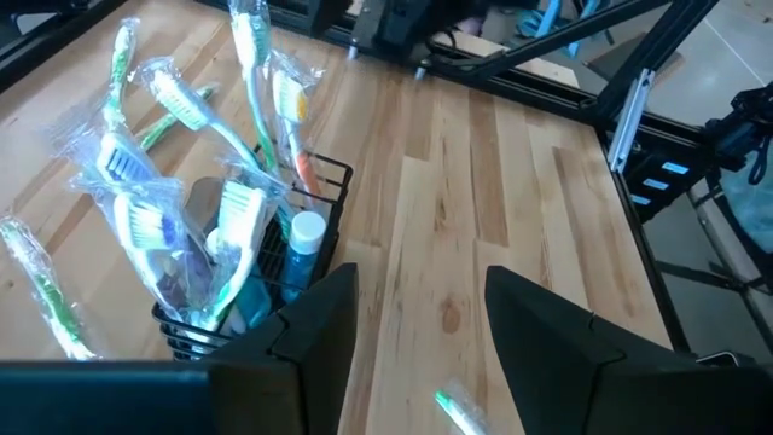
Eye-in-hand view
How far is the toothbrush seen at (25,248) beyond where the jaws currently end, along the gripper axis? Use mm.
The toothbrush seen at (25,248) is 170 millimetres ahead.
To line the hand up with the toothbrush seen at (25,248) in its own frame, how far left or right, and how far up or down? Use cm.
Move 28.5 centimetres left and 6.4 centimetres down.
